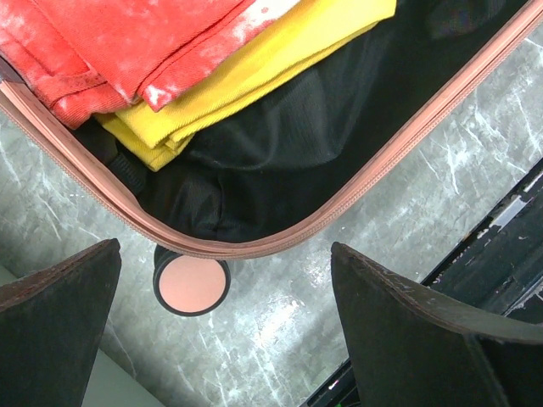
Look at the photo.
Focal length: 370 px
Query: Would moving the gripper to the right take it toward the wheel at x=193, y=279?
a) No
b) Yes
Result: a)
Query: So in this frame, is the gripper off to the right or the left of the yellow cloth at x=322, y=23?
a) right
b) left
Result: b)
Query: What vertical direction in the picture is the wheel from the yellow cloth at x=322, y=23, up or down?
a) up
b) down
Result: b)
